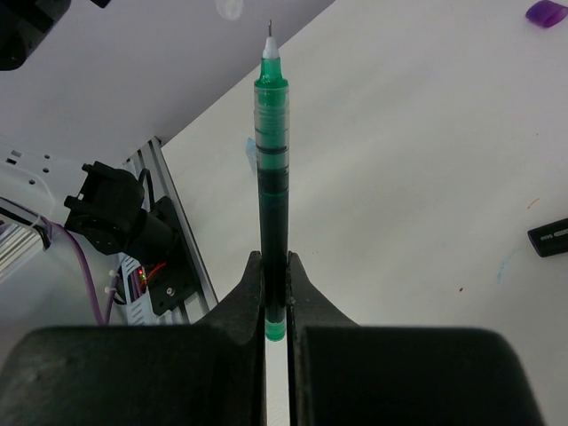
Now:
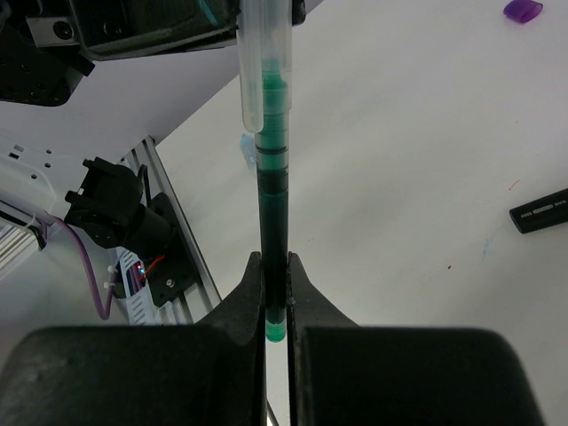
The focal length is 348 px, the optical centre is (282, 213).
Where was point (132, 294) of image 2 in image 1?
[133, 300]
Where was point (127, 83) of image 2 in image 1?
[133, 83]
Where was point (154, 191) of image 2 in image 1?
[158, 194]
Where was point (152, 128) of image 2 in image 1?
[158, 128]
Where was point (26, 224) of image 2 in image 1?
[31, 224]
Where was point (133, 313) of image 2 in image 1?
[133, 320]
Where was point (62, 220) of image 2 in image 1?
[62, 226]
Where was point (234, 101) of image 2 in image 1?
[241, 103]
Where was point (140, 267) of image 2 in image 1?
[142, 273]
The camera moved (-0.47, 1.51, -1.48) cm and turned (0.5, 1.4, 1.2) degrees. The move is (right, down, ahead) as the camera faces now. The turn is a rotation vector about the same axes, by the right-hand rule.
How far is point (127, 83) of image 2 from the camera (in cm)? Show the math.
In image 1: (133, 83)
Lens distortion: small
With the camera's turn undone = (133, 83) rotated by (-0.5, -1.4, -1.2) degrees = (121, 88)
Shift in x = 121 − 127 = -6 px, too small to triangulate
Depth by eye ≈ 65.1 cm
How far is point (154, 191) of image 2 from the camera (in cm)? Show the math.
In image 1: (158, 194)
Lens distortion: small
With the camera's turn undone = (158, 194) rotated by (-0.5, -1.4, -1.2) degrees = (148, 200)
Shift in y = 200 − 191 = 9 px, too small to triangulate
Depth by eye ≈ 59.7 cm
